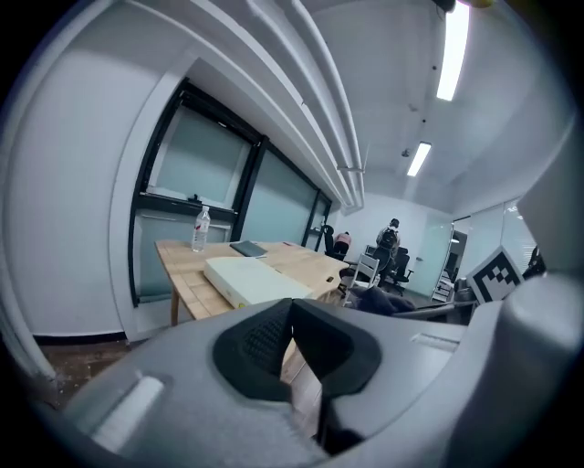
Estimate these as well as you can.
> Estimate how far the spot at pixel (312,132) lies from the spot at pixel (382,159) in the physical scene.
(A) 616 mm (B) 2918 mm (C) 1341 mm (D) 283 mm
(B) 2918 mm
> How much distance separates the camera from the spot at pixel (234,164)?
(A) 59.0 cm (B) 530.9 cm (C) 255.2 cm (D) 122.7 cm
(D) 122.7 cm
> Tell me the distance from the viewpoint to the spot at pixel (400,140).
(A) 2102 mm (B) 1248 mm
(A) 2102 mm
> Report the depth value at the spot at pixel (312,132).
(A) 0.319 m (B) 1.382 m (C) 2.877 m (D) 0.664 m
(B) 1.382 m
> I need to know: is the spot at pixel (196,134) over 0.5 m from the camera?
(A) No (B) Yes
(B) Yes
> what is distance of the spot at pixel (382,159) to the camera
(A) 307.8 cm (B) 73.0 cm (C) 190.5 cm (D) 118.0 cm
(A) 307.8 cm
